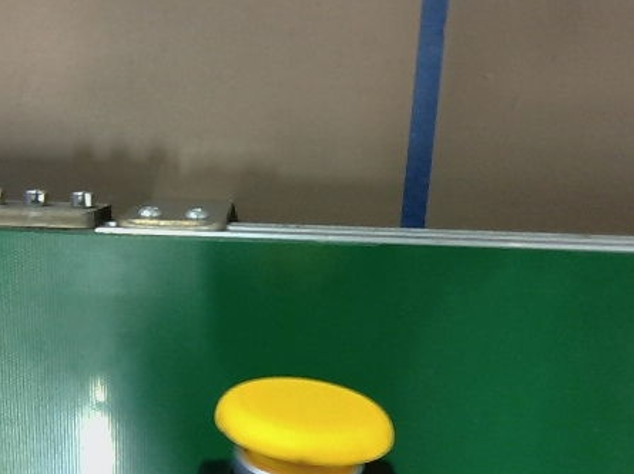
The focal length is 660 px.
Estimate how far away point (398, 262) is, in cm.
20.4
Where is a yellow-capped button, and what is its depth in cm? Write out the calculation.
Location: (314, 430)
Edge pixels: (217, 409), (389, 447)
Apparent span = sqrt((389 - 217)^2 + (447 - 409)^2) = 176 px
True span ≈ 3.9 cm
Distance from the camera = focal length * true span / apparent span = 660 * 3.9 / 176 = 14.6 cm
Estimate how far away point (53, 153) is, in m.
0.27
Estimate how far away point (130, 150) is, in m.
0.27
